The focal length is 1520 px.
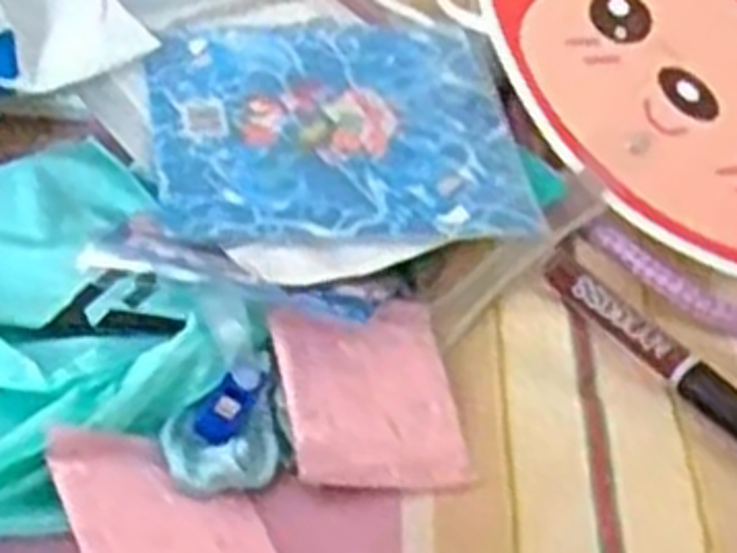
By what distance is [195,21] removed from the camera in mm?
571

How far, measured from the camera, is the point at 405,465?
1.478 feet

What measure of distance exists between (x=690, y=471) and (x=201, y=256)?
160mm

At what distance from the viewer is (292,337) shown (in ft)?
1.50

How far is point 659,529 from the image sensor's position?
0.45m

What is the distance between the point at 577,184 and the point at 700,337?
66 mm

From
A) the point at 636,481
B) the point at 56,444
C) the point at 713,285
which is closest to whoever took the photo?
the point at 56,444

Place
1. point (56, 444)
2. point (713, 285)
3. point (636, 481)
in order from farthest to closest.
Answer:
point (713, 285)
point (636, 481)
point (56, 444)

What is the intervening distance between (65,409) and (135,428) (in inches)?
0.81

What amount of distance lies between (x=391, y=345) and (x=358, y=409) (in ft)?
0.10

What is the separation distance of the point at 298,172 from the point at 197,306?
2.76 inches

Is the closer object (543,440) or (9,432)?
(9,432)

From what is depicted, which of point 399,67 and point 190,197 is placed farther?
point 399,67

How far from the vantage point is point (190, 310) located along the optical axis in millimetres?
452

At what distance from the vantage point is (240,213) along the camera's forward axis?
479mm

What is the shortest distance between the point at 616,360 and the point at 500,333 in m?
0.04

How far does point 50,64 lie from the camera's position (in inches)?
19.76

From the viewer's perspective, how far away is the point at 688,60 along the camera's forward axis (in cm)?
56.1

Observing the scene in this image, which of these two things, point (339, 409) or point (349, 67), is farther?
point (349, 67)

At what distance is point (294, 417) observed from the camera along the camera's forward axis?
0.44 metres

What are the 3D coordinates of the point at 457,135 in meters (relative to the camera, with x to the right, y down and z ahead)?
(0.030, -0.049, 0.531)

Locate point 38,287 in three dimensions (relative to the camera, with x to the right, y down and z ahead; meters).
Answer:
(-0.102, 0.003, 0.464)

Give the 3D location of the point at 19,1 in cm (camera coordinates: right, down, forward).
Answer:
(-11.5, -9.1, 49.5)
